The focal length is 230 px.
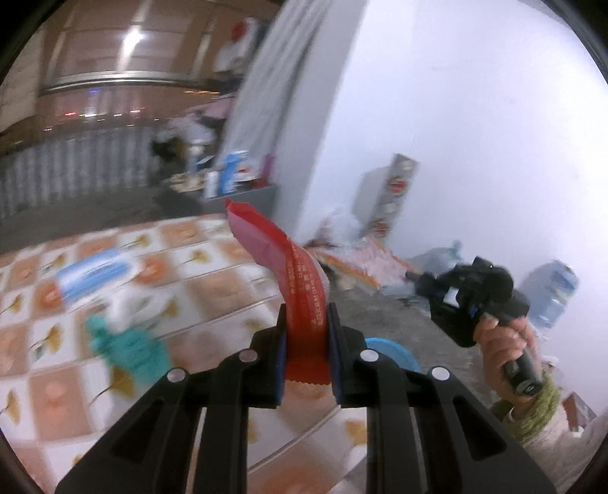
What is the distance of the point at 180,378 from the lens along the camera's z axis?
0.062 m

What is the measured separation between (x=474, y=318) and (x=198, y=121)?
1.620 m

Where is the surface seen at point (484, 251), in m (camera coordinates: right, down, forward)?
(1.112, -0.026, 1.119)

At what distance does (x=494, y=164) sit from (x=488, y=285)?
131.4 cm

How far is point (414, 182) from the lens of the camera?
1334 millimetres

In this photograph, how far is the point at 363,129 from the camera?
1280mm

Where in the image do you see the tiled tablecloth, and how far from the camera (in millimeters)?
[213,289], 356 millimeters

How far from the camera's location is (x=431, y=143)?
119.6 cm

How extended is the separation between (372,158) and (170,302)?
157.4 centimetres

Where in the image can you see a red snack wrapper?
(289, 258)

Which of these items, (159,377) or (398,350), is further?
(398,350)

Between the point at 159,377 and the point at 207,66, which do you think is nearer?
the point at 159,377

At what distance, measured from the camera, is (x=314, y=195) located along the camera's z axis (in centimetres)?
132.4

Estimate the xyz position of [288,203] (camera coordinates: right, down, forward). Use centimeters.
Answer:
(-8.9, -30.5, 135.3)

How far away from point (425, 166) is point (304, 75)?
0.921 meters

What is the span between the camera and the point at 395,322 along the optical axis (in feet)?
3.701

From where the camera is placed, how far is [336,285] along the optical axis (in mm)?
1273

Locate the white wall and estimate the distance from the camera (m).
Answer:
[469, 158], 1.063 m

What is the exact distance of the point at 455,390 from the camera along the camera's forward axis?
0.053m

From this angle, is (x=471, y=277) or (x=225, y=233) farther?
(x=225, y=233)
